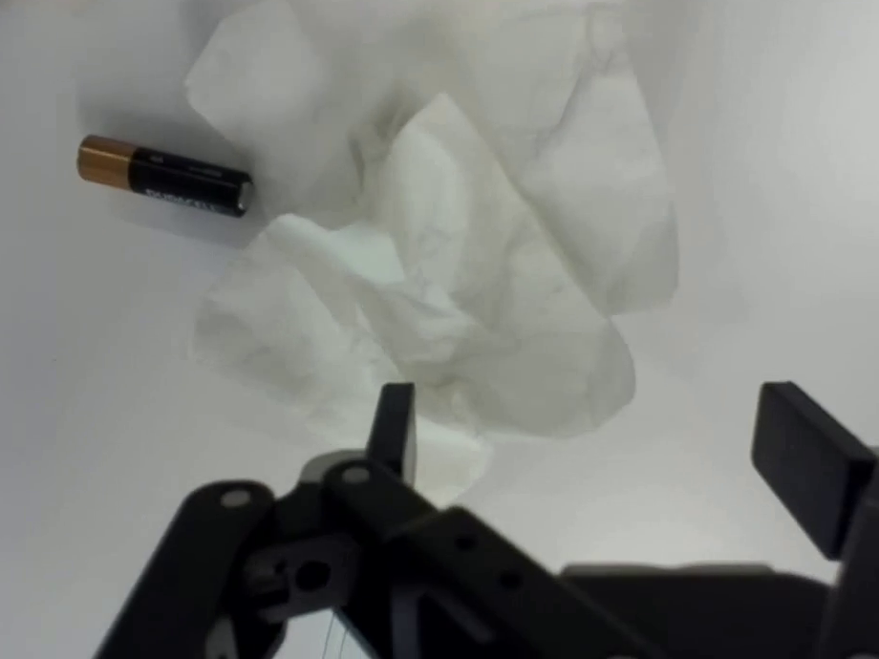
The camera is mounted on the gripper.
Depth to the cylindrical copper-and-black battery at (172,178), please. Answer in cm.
20.0 centimeters
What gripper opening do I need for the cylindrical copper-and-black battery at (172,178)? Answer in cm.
1.3 centimeters
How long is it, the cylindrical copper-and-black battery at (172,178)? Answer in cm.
4.9 centimeters
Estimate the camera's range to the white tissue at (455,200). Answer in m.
0.182 meters
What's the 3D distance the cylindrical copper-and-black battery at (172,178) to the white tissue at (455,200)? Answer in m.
0.083 meters
